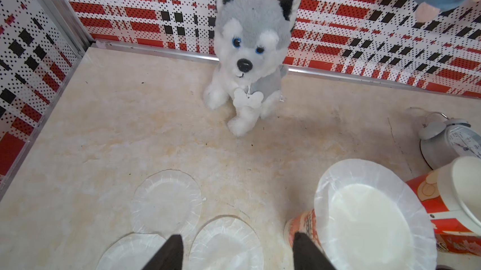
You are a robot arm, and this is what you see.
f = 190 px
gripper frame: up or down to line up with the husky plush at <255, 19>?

up

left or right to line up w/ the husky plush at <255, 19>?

right

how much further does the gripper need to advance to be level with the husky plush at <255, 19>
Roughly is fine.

22cm

